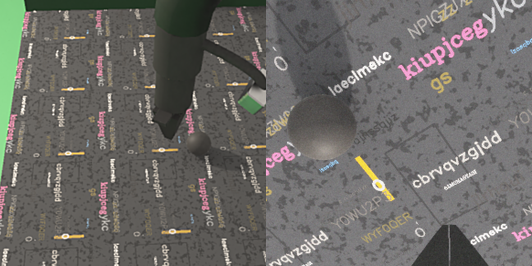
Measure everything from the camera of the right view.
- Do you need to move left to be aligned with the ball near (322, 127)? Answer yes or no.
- Yes
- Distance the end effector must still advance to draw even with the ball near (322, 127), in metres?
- 0.059 m forward.
